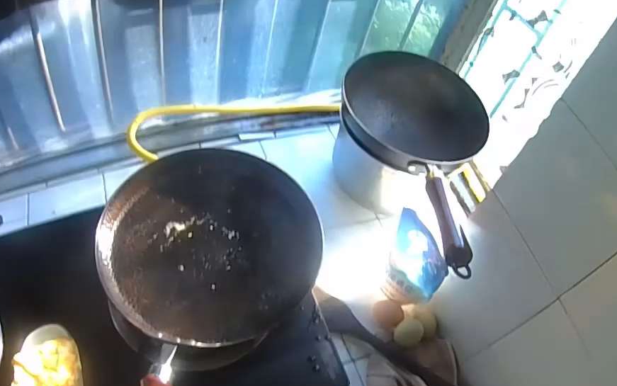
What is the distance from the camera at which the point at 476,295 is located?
53.8 centimetres

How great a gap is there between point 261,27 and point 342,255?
42.6 cm

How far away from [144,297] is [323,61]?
23.12 inches

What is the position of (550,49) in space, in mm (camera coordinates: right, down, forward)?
(415, -271, 655)

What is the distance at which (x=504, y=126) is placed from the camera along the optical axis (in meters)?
0.80

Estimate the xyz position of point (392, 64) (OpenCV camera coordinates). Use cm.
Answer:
(14.4, -22.9, 73.5)

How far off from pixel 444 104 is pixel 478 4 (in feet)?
0.88

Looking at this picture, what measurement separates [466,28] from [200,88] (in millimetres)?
542

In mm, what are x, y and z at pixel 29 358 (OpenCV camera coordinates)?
(-343, 184, 424)

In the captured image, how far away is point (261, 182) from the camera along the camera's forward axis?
0.62 meters

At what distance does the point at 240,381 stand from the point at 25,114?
0.58 m

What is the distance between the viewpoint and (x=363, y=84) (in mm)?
726

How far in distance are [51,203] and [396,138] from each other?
604mm

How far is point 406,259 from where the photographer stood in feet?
1.97

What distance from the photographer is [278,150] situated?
0.82 m

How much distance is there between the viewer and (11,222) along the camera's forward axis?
2.098 feet

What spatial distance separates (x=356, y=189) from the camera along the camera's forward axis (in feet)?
2.61

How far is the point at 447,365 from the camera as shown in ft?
1.94
